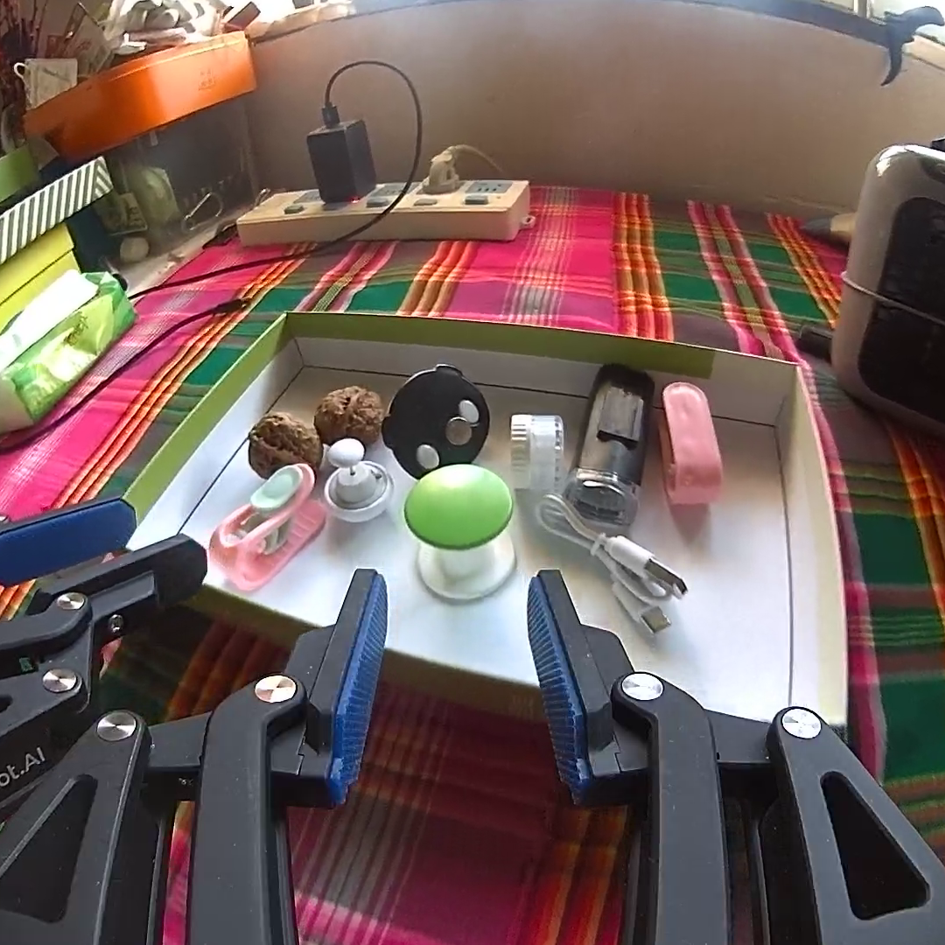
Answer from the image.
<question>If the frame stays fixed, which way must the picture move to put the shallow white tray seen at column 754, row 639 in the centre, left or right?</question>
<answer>Left.</answer>
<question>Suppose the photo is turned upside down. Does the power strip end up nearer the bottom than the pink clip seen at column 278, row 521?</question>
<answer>Yes.</answer>
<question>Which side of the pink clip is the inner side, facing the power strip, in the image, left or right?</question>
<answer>Right.</answer>
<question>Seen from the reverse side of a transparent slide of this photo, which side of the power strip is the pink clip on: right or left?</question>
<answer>Right.</answer>
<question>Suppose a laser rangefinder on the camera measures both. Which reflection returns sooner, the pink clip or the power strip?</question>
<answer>The pink clip.</answer>
